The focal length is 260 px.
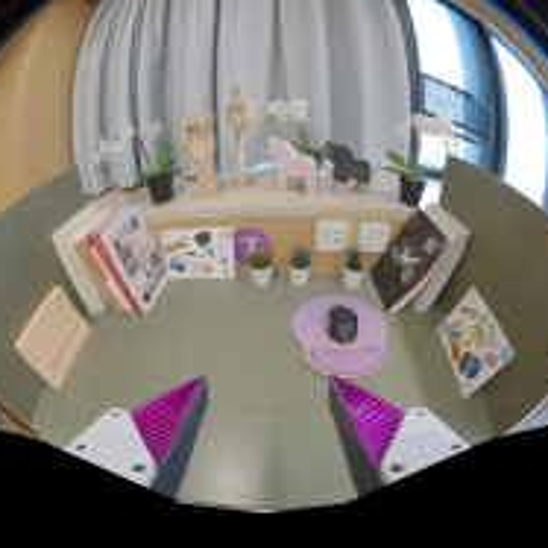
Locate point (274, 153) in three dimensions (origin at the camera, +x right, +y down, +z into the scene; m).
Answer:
(0.002, -0.331, 0.652)

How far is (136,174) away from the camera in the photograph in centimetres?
80.3

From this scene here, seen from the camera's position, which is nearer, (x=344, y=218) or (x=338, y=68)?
(x=344, y=218)

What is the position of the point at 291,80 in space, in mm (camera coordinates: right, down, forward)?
(74, -725, 753)

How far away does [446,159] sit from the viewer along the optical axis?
0.516 meters

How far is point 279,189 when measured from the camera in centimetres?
70.7

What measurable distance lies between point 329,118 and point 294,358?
0.817 metres

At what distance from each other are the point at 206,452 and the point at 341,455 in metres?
0.226

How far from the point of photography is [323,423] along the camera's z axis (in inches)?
15.30

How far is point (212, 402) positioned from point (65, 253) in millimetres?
516

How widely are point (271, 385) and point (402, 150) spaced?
3.194 feet

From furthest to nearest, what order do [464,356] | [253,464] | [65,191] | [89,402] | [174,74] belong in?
1. [174,74]
2. [65,191]
3. [464,356]
4. [89,402]
5. [253,464]

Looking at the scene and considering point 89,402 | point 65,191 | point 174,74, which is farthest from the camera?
point 174,74

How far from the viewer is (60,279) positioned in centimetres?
49.7

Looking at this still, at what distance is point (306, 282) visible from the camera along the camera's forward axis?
0.710 m

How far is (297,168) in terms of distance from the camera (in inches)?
25.47

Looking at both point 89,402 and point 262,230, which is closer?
point 89,402

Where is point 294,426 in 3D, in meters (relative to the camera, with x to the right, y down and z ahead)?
(0.038, 0.263, 0.387)

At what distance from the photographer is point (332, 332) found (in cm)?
53.6

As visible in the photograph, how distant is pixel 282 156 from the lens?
0.646 metres

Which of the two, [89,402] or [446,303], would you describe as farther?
[446,303]

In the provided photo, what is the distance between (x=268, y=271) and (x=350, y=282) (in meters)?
0.227

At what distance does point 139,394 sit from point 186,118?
2.165 ft
